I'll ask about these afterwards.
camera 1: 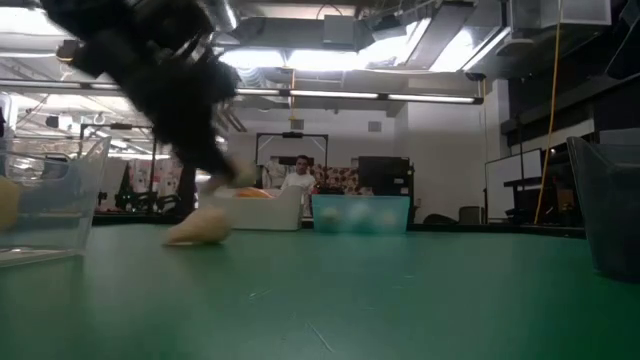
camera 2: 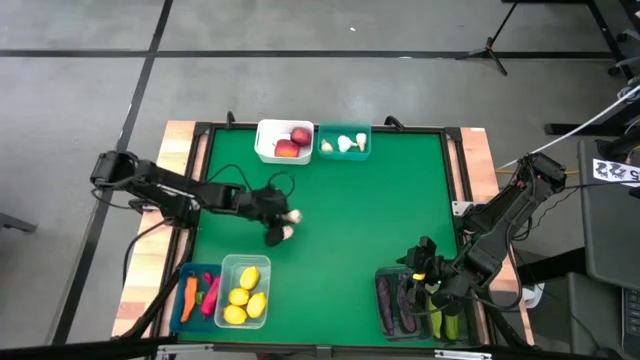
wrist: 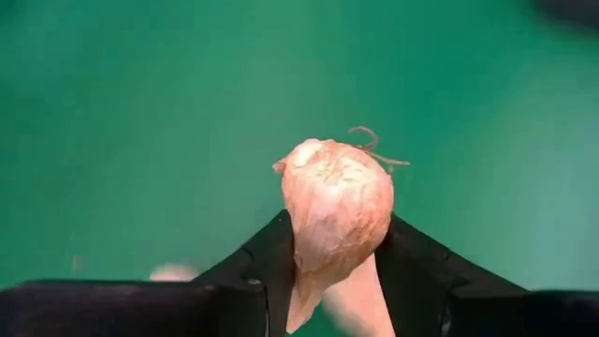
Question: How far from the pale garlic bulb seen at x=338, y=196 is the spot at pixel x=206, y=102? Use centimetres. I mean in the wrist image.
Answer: 14.7 cm.

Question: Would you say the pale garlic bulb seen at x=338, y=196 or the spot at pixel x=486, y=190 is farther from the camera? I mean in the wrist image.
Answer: The spot at pixel x=486, y=190.

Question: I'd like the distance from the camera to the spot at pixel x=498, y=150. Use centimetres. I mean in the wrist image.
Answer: 21.5 cm.

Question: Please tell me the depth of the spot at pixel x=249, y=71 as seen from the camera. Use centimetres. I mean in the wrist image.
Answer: 21.2 cm.

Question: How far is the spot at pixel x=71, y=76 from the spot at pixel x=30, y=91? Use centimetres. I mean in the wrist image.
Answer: 2.4 cm.

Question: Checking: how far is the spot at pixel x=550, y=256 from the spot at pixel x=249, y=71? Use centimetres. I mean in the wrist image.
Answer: 23.1 cm.

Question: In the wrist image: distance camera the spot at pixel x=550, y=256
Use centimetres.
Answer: 18.9 cm.

